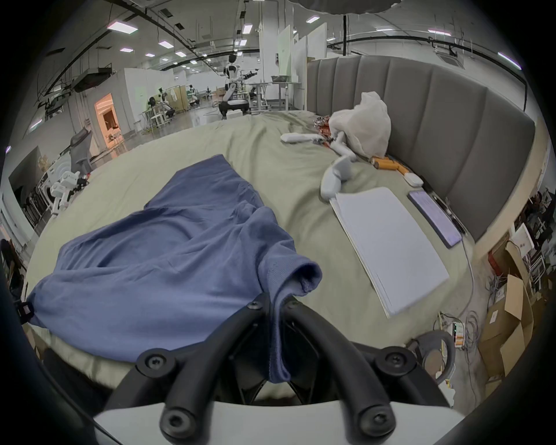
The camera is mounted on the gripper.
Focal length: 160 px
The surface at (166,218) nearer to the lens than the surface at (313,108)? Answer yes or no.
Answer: Yes
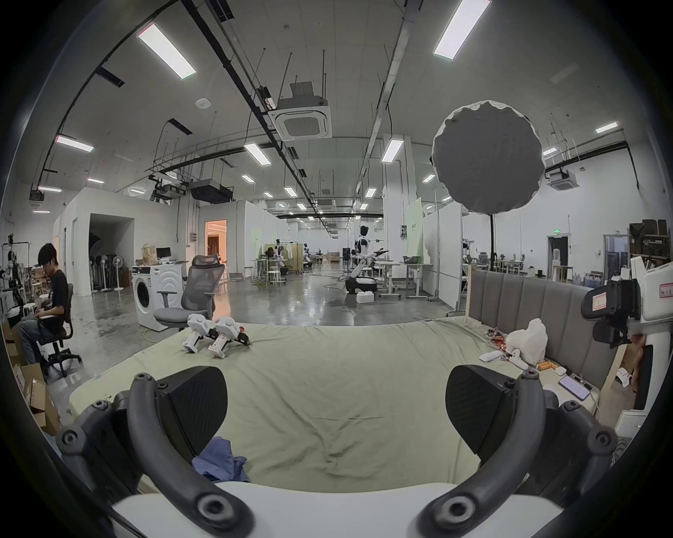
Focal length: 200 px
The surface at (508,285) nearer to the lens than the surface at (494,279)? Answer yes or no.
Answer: Yes
